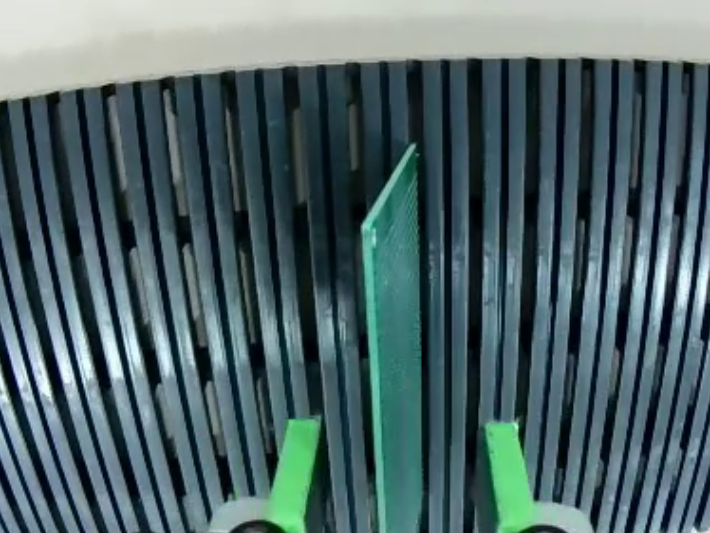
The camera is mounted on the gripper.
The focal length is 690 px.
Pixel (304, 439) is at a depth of 0.138 m.
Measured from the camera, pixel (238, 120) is 0.175 m away.
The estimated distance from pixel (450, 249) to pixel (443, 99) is 0.042 m.
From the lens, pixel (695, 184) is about 0.182 m away.
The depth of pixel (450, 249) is 0.187 m.
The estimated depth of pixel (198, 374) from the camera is 0.195 m.
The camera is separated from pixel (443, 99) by 0.171 m.
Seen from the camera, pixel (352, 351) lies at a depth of 0.195 m.
